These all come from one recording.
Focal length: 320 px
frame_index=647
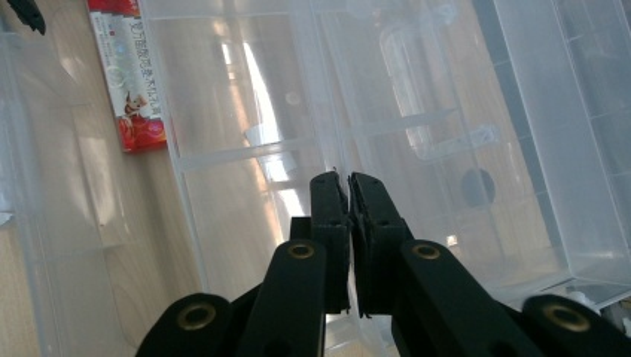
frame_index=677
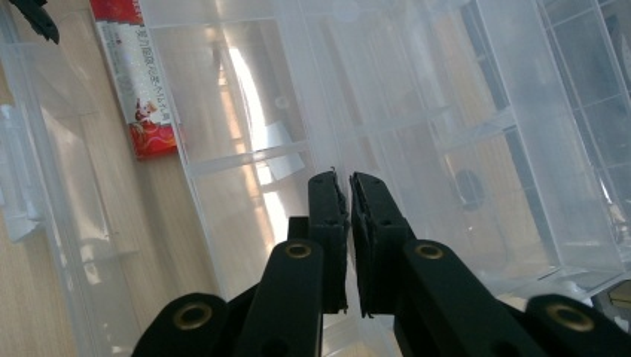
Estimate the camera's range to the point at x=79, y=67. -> 26.5cm
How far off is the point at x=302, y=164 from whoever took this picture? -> 30.6cm
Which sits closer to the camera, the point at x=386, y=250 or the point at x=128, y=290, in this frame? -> The point at x=386, y=250
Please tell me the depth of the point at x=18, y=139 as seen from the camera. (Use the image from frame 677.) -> 17.0cm
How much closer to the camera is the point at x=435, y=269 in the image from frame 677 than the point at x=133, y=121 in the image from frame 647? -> 18.2cm
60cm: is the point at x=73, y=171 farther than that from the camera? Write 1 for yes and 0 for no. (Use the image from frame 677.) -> 0
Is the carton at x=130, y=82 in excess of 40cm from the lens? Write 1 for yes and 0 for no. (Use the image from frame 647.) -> 0
